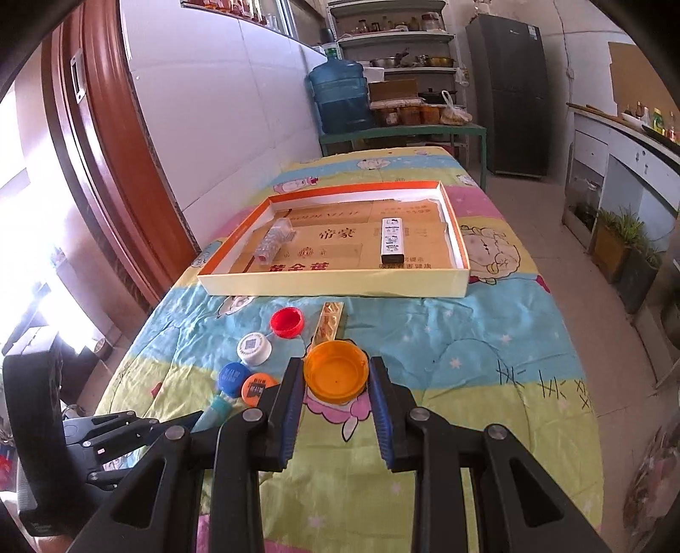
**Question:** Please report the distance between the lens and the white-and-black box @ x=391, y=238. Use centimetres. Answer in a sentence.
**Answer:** The distance from the camera to the white-and-black box @ x=391, y=238 is 28.9 cm.

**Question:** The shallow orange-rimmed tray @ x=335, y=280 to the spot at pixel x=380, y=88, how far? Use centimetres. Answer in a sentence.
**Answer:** The shallow orange-rimmed tray @ x=335, y=280 and the spot at pixel x=380, y=88 are 126.3 cm apart.

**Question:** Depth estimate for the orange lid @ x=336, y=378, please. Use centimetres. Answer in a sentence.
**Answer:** From where the picture was taken, the orange lid @ x=336, y=378 is about 11.9 cm away.

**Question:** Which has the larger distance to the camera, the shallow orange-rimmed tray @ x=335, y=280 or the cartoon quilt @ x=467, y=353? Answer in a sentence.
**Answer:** Of the pair the shallow orange-rimmed tray @ x=335, y=280 and the cartoon quilt @ x=467, y=353, the one farther out is the shallow orange-rimmed tray.

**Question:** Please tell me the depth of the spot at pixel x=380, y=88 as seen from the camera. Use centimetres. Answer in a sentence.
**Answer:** The estimated depth of the spot at pixel x=380, y=88 from the camera is 97.2 cm.

